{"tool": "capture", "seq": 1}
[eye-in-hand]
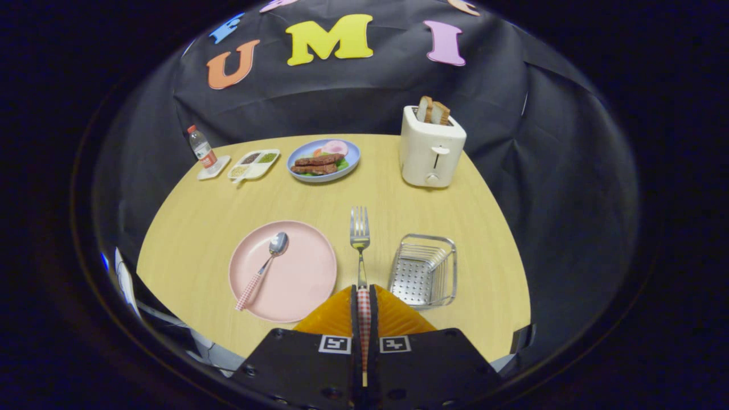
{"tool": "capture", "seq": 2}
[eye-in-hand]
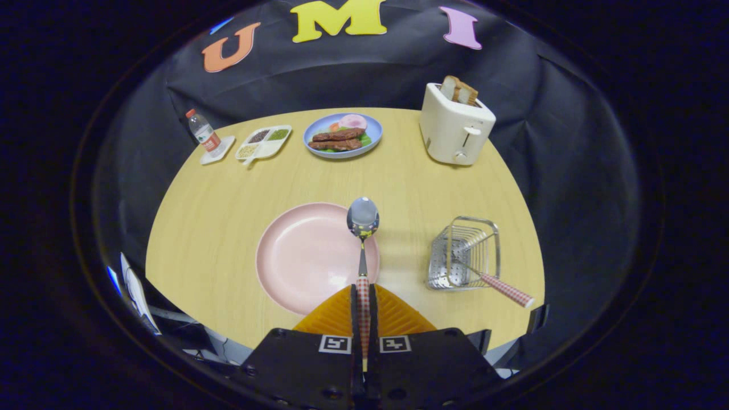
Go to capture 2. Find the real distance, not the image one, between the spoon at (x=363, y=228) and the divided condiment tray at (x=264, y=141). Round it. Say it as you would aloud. Seventeen inches.
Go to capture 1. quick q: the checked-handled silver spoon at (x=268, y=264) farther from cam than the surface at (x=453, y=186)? No.
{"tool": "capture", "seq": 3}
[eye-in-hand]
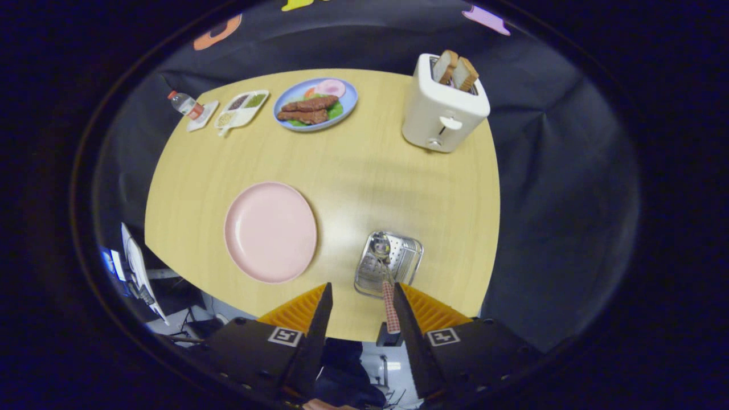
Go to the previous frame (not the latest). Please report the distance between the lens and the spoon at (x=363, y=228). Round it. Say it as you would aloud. Seven inches.
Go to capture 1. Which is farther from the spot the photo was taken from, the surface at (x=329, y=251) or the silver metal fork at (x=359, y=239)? The surface at (x=329, y=251).
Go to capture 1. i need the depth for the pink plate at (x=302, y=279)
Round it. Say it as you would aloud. Eleven inches.
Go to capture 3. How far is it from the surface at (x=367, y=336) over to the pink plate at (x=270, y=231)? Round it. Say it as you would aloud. Thirteen inches.
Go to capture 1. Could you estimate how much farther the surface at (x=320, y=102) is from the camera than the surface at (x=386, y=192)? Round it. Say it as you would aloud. Six inches.
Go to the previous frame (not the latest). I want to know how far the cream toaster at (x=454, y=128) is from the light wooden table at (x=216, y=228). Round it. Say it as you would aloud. Twenty-two inches.
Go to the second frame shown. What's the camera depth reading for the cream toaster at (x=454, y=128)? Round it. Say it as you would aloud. Twelve inches.
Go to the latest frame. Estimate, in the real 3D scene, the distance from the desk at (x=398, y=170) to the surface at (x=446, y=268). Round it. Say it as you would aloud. Ten inches.
